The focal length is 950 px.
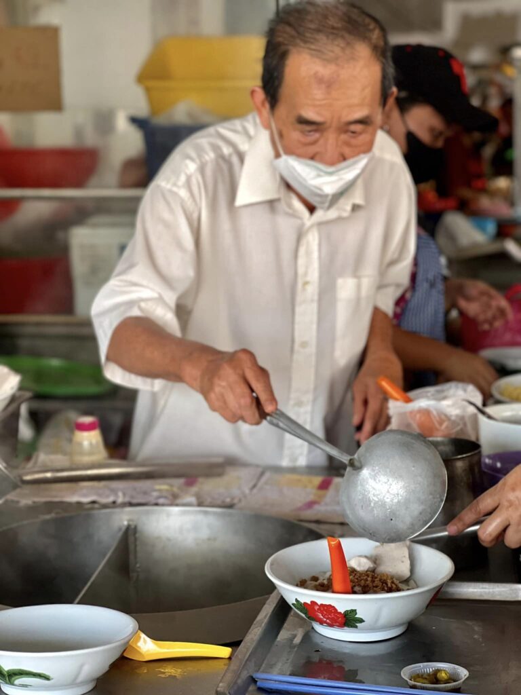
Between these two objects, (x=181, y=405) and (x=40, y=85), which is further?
(x=40, y=85)

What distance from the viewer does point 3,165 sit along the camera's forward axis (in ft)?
11.6

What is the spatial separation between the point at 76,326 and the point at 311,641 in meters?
2.55

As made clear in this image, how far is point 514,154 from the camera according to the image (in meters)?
8.42

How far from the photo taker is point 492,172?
32.1ft

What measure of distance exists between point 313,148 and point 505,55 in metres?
7.48

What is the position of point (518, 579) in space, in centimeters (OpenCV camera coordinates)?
(41, 37, 150)

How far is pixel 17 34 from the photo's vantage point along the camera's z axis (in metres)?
3.47

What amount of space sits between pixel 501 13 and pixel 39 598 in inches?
339

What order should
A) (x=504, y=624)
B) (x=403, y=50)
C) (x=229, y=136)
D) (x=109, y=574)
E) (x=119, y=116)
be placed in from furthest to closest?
(x=119, y=116) → (x=403, y=50) → (x=229, y=136) → (x=109, y=574) → (x=504, y=624)

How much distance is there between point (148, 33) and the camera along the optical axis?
3.54m

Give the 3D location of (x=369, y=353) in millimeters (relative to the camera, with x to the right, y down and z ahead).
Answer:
(278, 16, 2436)

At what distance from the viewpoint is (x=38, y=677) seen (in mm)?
1123

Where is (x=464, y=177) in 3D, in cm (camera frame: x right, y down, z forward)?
(173, -144, 808)

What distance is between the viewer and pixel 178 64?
3.39m

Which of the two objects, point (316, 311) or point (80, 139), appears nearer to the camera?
point (316, 311)

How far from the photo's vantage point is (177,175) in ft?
7.32

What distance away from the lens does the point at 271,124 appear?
6.93 ft

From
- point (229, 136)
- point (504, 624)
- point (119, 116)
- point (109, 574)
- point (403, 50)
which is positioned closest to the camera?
point (504, 624)

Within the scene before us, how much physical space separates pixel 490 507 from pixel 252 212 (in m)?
1.14

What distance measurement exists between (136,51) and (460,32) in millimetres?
6541

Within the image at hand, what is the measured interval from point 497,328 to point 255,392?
1.76 meters

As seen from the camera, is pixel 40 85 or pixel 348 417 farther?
pixel 40 85
